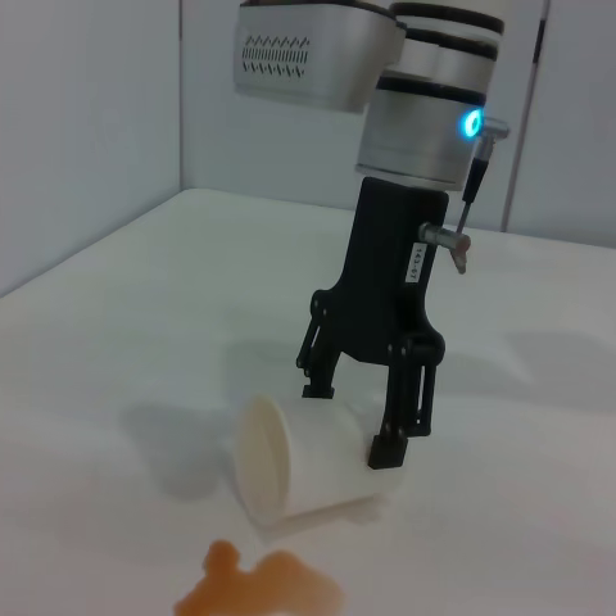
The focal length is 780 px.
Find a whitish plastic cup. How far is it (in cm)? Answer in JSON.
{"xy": [299, 456], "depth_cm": 41.0}
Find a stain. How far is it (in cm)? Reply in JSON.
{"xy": [282, 587], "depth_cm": 39.6}
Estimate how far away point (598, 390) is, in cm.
58.2
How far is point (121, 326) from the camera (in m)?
0.64
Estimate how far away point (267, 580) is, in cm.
39.9
